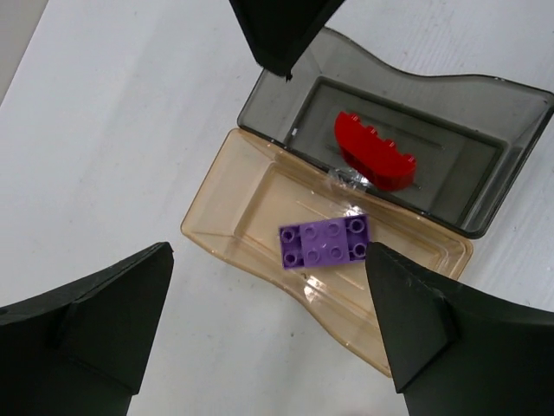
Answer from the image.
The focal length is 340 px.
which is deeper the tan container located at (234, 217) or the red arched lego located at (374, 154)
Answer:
The tan container is the farther one.
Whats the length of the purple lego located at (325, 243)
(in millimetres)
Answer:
Probably 62 millimetres.
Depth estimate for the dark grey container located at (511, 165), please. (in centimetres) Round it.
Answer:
It's 17 centimetres away.
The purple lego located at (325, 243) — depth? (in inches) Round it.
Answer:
It's about 9 inches away.
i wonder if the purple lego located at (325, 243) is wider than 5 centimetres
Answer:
no
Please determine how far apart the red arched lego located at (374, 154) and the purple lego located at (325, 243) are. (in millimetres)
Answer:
approx 67 millimetres
